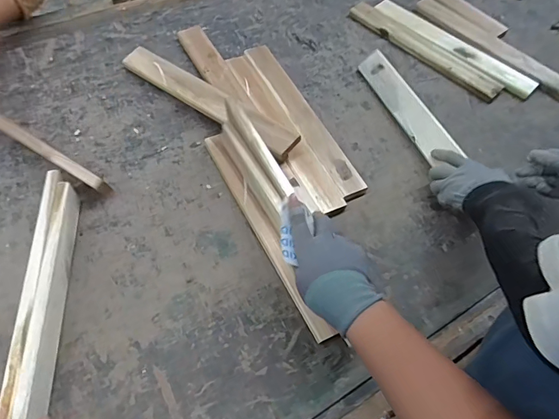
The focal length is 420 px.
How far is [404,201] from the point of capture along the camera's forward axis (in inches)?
27.56

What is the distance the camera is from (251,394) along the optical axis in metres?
0.504

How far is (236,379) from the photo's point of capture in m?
0.512

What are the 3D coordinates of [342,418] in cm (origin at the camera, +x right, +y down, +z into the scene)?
(7.3, 24.6, 50.2)

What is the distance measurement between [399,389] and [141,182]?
1.514 ft

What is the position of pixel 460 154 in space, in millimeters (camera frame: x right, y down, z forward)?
(289, -89, 701)

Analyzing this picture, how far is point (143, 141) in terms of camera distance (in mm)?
692

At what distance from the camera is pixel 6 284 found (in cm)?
53.4

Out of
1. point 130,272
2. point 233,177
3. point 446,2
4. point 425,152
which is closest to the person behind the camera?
point 130,272

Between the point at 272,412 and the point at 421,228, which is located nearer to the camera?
the point at 272,412

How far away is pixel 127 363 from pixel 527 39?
1117mm

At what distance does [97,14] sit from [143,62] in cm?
20.0

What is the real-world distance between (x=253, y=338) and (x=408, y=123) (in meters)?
0.476

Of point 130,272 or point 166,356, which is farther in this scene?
point 130,272

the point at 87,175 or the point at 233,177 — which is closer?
the point at 87,175

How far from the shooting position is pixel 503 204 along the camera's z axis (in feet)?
1.823

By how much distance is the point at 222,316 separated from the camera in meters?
0.554

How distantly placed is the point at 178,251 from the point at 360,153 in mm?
362

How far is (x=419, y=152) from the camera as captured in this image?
755 millimetres

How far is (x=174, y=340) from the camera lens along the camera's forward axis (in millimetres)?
527

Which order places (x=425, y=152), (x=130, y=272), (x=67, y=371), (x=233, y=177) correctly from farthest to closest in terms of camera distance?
(x=425, y=152), (x=233, y=177), (x=130, y=272), (x=67, y=371)

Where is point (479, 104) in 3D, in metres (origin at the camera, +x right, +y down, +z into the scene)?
(0.401, -0.213, 0.884)

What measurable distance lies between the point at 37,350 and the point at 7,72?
53.9 centimetres
